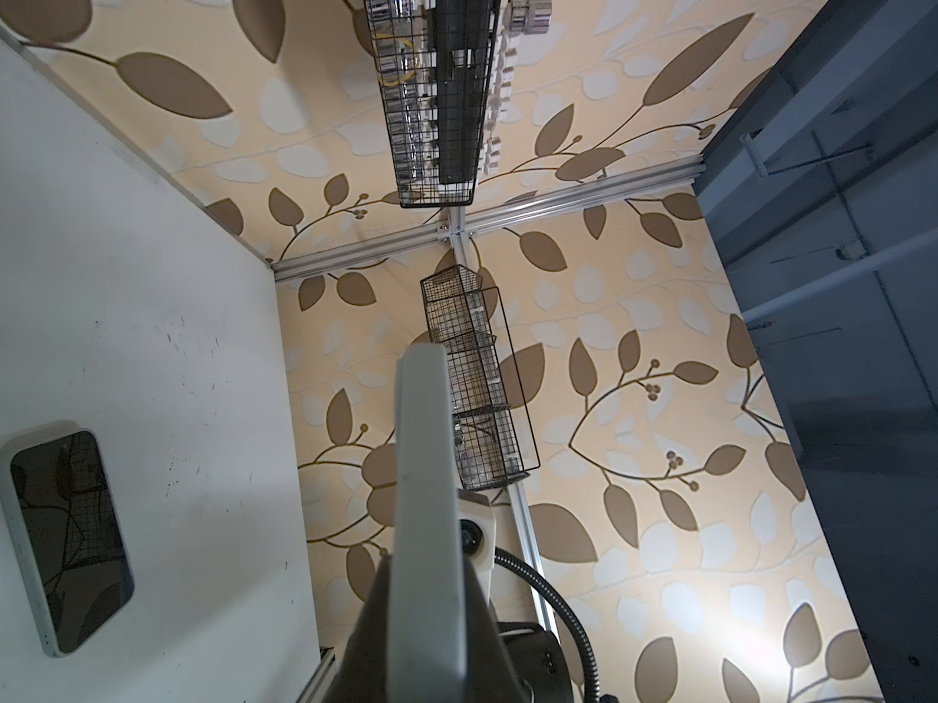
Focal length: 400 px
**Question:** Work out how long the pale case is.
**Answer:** 15.6 cm

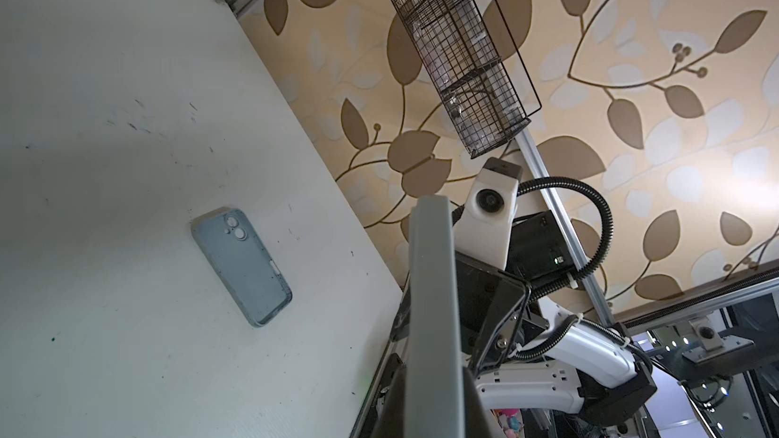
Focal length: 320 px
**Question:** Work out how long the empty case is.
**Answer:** 15.7 cm

